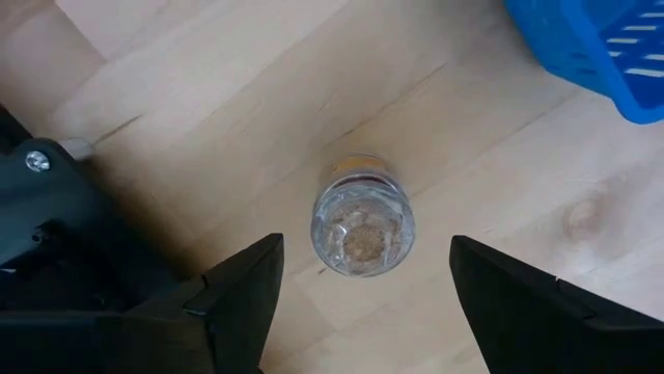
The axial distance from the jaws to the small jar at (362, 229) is 0.01 metres.
